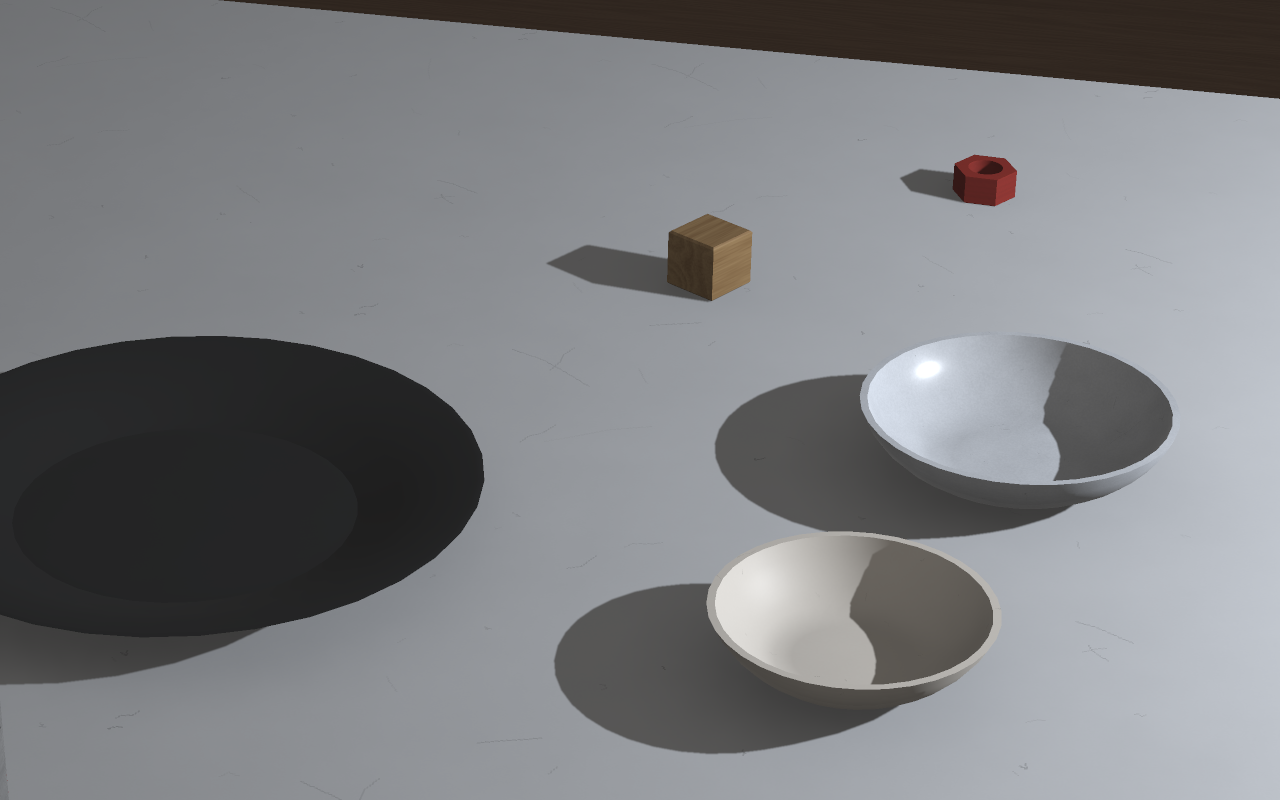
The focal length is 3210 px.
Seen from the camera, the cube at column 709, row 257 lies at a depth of 4.6 feet.
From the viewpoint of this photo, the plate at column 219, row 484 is 4.1 feet away.
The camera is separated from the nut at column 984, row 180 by 4.9 feet.
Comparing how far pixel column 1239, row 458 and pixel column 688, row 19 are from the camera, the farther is pixel column 688, row 19.
